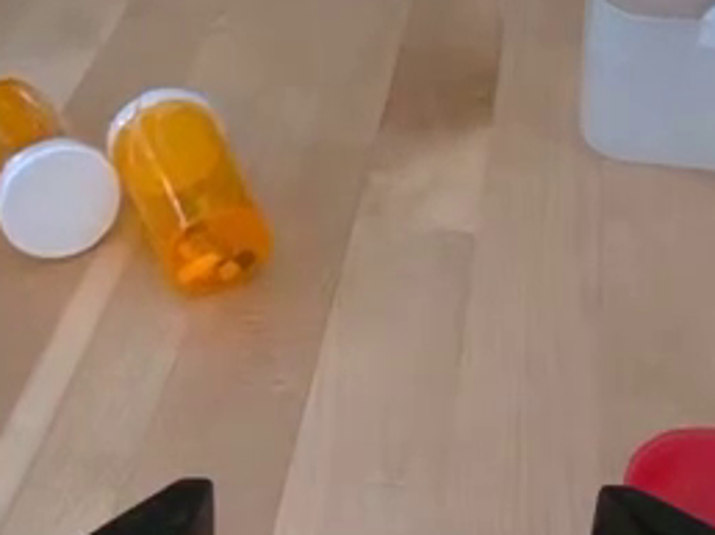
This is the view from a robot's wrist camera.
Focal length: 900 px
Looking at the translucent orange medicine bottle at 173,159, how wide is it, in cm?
Roughly 3.9 centimeters.
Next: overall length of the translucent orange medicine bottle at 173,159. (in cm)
Roughly 7.7 centimeters.
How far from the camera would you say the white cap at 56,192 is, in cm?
Roughly 32.0 centimeters.
